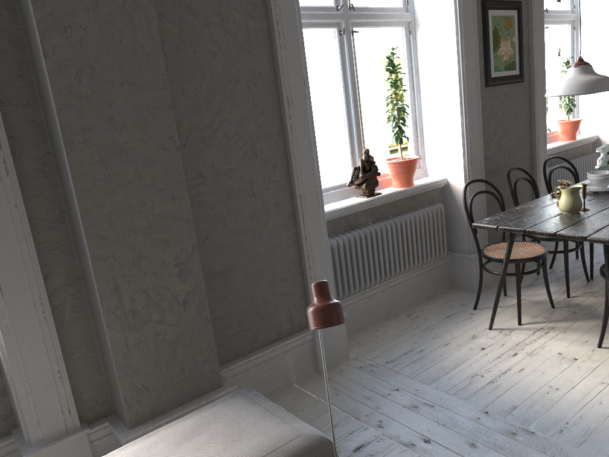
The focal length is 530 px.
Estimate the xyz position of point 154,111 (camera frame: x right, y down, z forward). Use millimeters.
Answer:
(-635, -493, 2293)

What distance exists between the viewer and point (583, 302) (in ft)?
12.1

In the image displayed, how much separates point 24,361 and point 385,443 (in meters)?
1.62

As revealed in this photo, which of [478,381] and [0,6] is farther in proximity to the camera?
[478,381]

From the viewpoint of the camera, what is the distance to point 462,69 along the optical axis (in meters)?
3.75

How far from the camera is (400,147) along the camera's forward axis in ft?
12.7

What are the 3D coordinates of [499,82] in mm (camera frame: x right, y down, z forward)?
(1496, -1121, 4042)

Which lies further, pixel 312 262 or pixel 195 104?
pixel 312 262

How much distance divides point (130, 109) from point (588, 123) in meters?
5.01

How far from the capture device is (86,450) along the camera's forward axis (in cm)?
242

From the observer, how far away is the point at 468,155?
390 centimetres

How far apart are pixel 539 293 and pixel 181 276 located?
9.07ft

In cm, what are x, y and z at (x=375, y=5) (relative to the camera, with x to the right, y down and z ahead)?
(112, -354, 845)

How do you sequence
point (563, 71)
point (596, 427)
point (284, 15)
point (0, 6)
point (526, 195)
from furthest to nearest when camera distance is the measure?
point (563, 71)
point (526, 195)
point (284, 15)
point (596, 427)
point (0, 6)

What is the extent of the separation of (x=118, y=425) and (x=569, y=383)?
225 cm

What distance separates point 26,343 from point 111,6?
4.61 feet

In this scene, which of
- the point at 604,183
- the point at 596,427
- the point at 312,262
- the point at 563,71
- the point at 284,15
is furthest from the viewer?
the point at 563,71

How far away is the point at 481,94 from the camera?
3956 mm

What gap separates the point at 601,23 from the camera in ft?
17.1

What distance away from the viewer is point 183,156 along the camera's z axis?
102 inches

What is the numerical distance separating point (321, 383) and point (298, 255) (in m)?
0.75

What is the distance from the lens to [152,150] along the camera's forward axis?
2.30 m

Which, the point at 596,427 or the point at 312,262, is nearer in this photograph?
the point at 596,427
